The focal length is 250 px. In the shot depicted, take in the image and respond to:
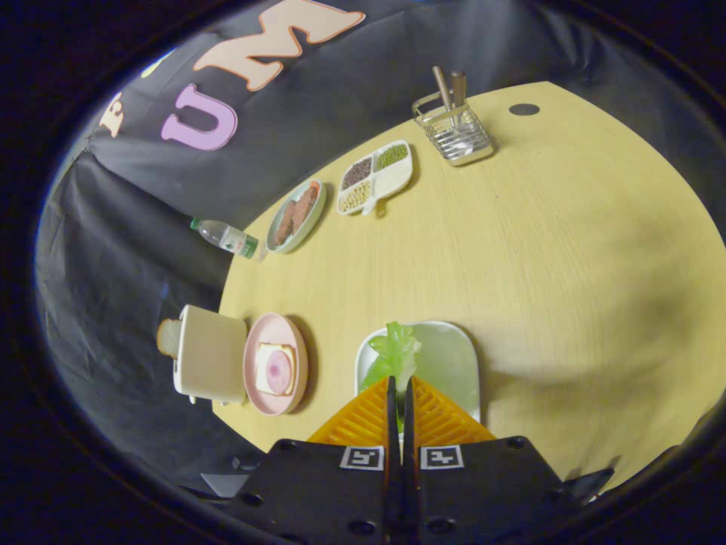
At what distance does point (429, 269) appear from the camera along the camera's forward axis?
0.285 m

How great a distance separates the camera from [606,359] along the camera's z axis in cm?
11.8

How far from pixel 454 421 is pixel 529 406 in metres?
0.135

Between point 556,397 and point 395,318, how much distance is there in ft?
0.673

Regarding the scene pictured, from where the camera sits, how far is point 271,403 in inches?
14.49

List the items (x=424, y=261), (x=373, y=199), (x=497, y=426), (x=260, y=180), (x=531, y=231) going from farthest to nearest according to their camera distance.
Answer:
(x=260, y=180) > (x=373, y=199) > (x=424, y=261) > (x=531, y=231) > (x=497, y=426)

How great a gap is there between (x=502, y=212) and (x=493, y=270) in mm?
84

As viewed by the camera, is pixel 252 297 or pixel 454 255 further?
pixel 252 297

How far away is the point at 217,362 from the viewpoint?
43.0 centimetres

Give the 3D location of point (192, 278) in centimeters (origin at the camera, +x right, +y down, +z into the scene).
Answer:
(-73.8, 2.1, 87.9)

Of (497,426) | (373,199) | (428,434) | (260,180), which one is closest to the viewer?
(428,434)

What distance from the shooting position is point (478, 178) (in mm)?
288

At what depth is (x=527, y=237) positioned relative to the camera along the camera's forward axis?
8.48 inches

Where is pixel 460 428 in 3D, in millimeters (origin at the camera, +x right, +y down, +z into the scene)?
(38, 75, 79)

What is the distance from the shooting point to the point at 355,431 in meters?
0.085

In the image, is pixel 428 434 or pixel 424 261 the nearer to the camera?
pixel 428 434

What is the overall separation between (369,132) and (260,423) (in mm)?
861

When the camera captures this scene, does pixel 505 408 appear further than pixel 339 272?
No

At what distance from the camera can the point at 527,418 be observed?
0.144m

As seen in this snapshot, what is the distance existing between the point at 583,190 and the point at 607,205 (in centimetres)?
3.7

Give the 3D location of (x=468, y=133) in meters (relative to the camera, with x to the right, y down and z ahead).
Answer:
(0.131, -0.219, 0.263)

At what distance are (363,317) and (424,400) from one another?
21.7cm

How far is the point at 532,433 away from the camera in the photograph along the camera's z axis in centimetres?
13.3
